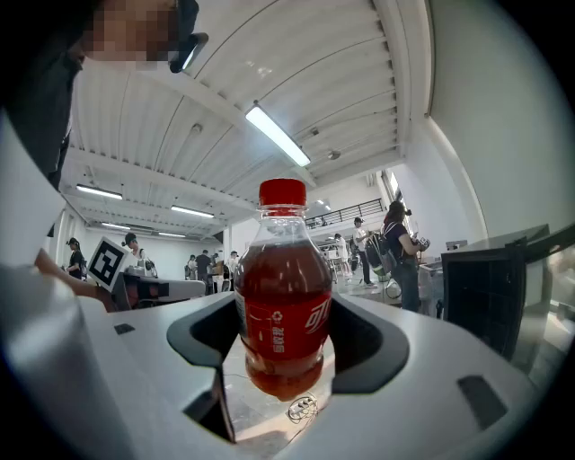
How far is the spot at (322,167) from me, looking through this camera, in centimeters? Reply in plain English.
Maybe 256 cm.
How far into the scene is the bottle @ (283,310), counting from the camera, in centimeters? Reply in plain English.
About 7 cm from the camera.
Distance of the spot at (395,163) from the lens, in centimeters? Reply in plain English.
206 cm from the camera.
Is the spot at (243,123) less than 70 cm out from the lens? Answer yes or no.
No
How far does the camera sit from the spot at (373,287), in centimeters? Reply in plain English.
244 cm from the camera.
